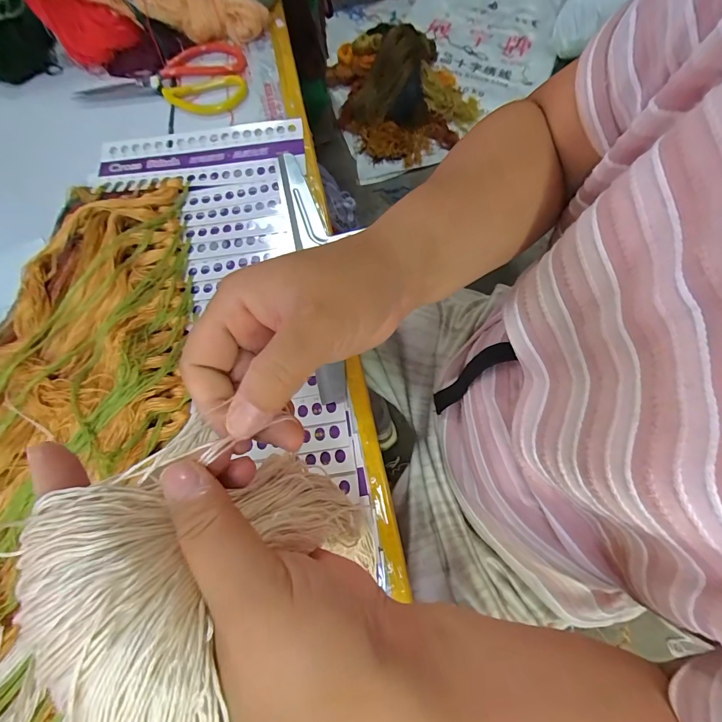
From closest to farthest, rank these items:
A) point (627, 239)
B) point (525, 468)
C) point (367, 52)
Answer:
point (627, 239) < point (525, 468) < point (367, 52)

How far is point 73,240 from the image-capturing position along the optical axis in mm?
403

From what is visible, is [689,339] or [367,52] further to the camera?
[367,52]

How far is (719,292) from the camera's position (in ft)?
0.538

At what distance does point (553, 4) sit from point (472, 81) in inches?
16.10

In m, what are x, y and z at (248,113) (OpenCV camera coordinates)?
(-0.137, -0.301, 0.461)

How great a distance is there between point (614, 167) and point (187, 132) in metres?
0.454

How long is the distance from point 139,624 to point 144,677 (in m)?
0.013

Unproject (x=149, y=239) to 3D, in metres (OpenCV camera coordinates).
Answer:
(-0.221, -0.128, 0.397)

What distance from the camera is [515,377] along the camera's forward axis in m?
0.319

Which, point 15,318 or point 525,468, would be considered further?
point 15,318

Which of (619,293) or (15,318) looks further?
(15,318)

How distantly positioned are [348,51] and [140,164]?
43.39 inches

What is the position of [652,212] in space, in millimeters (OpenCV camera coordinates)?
(147, -75, 191)

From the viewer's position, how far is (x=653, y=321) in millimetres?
194

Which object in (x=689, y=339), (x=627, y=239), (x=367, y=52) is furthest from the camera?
(x=367, y=52)

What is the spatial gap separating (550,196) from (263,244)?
0.280 meters

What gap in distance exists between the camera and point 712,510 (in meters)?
0.153

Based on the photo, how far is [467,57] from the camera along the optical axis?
126.0cm

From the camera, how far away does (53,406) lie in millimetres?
325

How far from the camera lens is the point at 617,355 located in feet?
0.703

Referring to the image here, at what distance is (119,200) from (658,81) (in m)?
0.469

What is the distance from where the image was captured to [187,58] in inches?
19.05
